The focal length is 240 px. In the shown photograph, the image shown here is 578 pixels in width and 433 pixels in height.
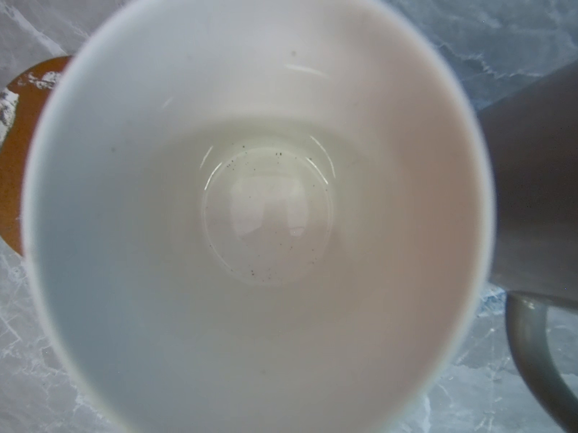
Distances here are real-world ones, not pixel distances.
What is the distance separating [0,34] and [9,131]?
0.064 metres

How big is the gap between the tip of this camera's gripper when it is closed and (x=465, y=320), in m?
0.070

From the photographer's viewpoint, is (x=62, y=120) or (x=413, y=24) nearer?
(x=62, y=120)

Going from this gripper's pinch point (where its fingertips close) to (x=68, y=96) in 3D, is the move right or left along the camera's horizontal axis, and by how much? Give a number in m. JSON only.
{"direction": "left", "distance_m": 0.032}

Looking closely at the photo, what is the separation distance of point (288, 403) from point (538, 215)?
8.0cm

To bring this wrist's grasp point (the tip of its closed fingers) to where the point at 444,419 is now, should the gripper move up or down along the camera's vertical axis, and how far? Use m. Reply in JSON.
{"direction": "down", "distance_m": 0.059}

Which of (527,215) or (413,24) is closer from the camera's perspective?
(527,215)

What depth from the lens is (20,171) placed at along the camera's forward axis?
0.119 metres

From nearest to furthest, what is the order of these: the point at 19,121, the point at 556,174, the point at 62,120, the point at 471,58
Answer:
the point at 62,120 < the point at 556,174 < the point at 19,121 < the point at 471,58

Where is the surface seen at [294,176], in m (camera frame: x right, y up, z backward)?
(0.002, 0.019, -0.122)

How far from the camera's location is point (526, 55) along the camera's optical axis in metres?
0.148

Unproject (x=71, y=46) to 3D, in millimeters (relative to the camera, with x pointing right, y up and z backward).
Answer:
(-129, 95, -130)

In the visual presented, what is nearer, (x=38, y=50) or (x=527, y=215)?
(x=527, y=215)

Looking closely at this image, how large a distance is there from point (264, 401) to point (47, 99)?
0.171 meters

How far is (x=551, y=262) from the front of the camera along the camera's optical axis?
0.236 ft

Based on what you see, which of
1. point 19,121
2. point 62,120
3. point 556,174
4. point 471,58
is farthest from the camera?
point 471,58

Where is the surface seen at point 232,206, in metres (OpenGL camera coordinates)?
(-0.029, 0.005, -0.121)

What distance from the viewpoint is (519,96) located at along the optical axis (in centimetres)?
8.8

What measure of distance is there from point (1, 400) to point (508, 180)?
265 millimetres

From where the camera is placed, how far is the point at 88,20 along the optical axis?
0.131m

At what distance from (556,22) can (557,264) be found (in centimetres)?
16.1

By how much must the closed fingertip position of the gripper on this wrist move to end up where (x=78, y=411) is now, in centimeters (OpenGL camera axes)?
(-11.3, -5.9, -3.9)

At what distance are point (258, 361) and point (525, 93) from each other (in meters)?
0.119

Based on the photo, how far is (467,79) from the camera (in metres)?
0.146

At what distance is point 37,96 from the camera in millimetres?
118

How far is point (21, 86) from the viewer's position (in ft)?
0.385

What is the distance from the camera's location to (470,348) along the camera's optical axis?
5.85 inches
